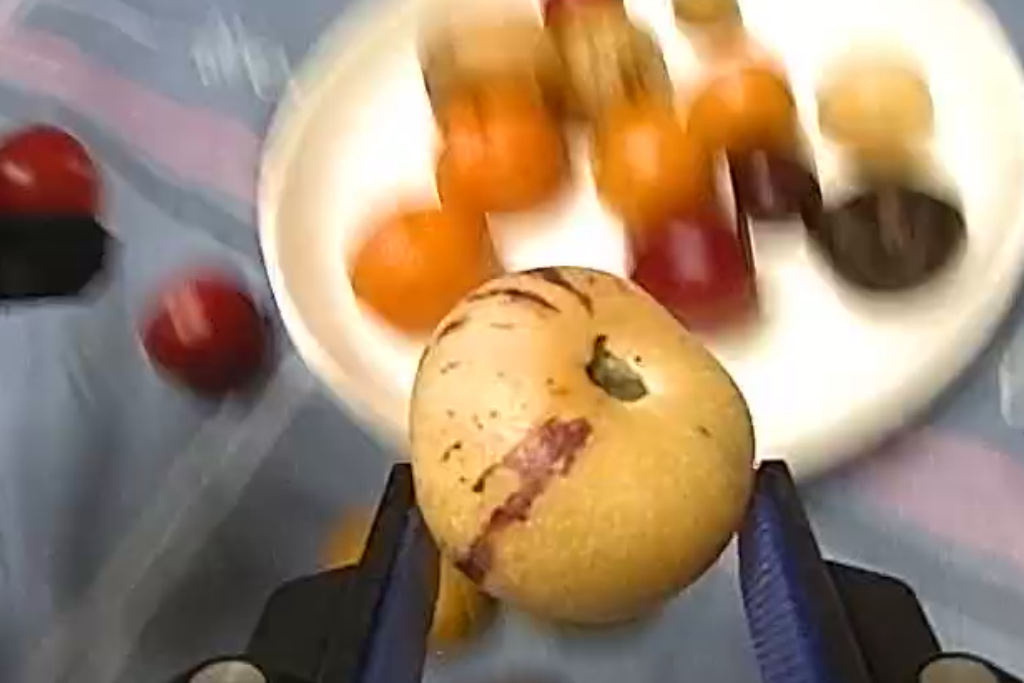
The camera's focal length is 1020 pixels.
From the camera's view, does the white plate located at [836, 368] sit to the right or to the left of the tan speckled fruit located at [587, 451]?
Right.
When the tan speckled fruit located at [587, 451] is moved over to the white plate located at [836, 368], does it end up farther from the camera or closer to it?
Farther.
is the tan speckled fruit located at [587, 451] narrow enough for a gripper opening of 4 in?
Yes.
